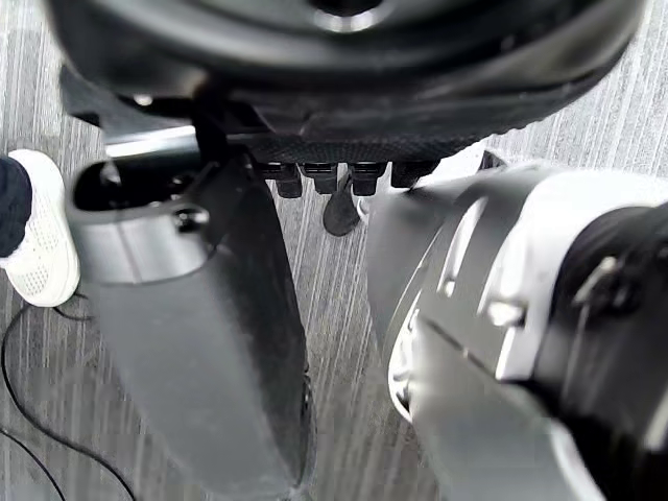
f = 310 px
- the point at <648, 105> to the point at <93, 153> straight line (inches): 39
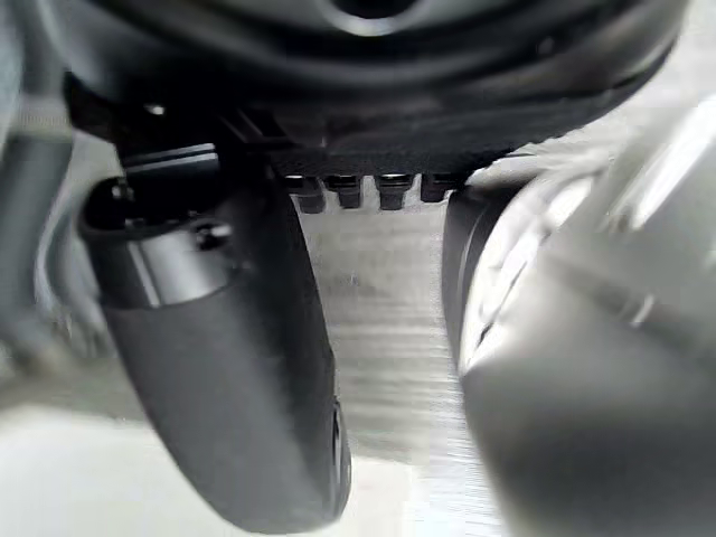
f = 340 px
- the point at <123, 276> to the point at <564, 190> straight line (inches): 8
